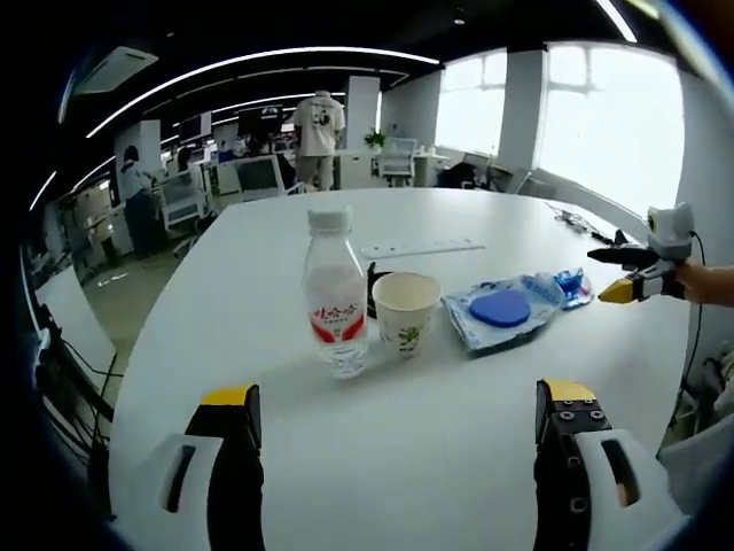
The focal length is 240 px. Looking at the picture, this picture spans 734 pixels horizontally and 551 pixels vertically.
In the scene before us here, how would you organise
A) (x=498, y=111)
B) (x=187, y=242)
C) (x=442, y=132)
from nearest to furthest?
(x=187, y=242) → (x=498, y=111) → (x=442, y=132)

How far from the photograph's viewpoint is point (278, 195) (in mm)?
1689

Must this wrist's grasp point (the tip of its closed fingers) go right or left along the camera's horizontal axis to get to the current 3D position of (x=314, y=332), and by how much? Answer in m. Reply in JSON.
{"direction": "left", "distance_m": 0.064}

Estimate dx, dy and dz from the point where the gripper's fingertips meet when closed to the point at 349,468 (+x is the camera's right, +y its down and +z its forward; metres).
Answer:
(-0.033, 0.110, 0.038)

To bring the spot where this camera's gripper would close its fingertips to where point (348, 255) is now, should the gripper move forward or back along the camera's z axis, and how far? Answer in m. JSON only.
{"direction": "forward", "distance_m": 0.054}

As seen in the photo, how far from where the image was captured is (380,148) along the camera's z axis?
2.98 m

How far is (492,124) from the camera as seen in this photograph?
2647 millimetres

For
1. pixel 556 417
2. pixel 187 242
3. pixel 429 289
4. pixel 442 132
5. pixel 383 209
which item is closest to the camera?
pixel 556 417

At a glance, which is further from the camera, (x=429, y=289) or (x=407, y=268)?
(x=407, y=268)

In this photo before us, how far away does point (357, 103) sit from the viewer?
434.2 centimetres

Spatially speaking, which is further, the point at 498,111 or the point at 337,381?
the point at 498,111

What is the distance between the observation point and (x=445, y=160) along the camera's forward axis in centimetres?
300.4

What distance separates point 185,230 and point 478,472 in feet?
9.80

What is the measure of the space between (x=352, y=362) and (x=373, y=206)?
618 mm

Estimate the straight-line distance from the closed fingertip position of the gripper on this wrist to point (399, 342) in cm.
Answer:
13.1

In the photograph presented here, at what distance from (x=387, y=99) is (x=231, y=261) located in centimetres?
683.8

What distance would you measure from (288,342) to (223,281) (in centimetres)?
21.9

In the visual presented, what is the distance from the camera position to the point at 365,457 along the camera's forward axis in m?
0.17

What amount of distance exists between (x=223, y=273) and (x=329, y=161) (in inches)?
95.32

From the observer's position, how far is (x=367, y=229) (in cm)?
58.9

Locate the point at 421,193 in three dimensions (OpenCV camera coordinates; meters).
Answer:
(0.126, -0.369, 0.951)

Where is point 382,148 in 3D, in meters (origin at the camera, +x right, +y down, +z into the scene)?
(-0.113, -1.789, 2.889)

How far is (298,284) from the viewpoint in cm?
38.1

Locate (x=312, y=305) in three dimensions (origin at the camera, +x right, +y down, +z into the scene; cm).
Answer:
(-6.2, 1.8, 18.4)

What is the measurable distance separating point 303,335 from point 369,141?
358.3 cm

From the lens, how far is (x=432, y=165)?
117.94 inches

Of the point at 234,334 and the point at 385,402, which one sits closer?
the point at 385,402
